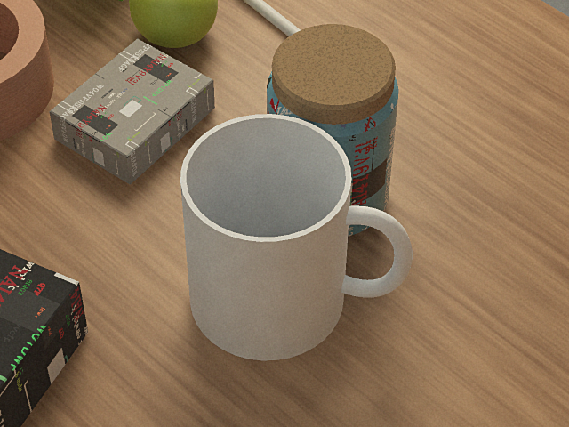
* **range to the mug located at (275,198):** 79.6 centimetres
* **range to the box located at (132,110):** 85.9 centimetres
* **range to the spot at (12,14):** 89.0 centimetres
